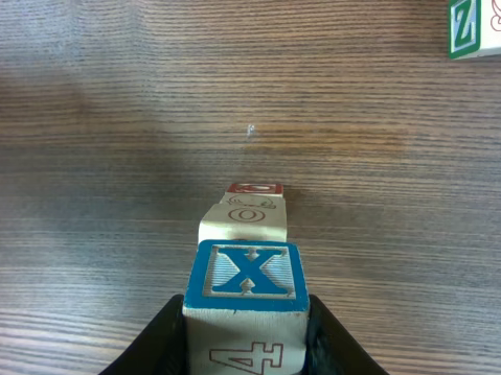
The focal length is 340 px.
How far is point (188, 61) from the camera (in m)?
0.194
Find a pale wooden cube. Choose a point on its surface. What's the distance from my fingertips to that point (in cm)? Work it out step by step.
Where the fingertips would meet: pixel (245, 311), depth ≈ 9.5 cm
Pale wooden cube: pixel (246, 306), depth ≈ 7.8 cm
Ahead = object depth - fingertip depth = 7.8 - 9.5 = -1.7 cm
Right of the fingertips ≈ 0.0 cm
Down from the fingertips ≈ -0.7 cm
Total distance = sqrt(ahead^2 + right^2 + down^2) = sqrt((-1.7)^2 + 0.0^2 + (-0.7)^2) = 1.8 cm
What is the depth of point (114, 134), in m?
0.207
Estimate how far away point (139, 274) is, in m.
0.224
